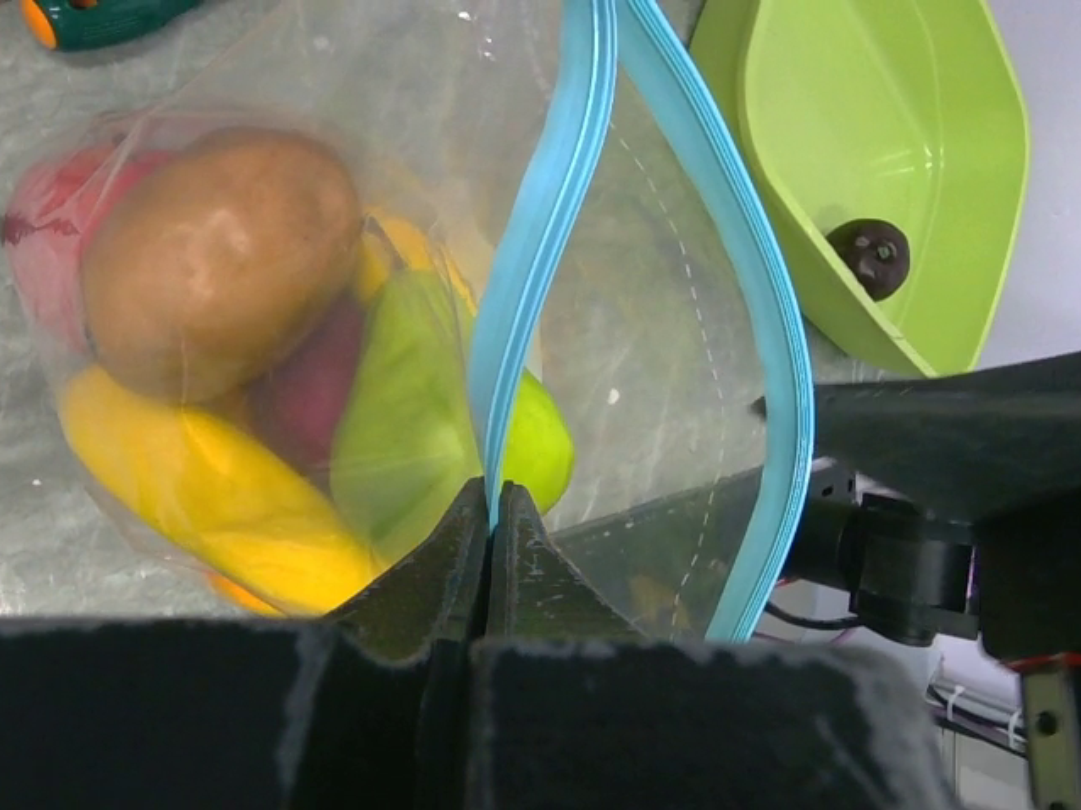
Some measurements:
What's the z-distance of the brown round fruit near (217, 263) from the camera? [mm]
181 millimeters
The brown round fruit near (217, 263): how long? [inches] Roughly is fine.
3 inches
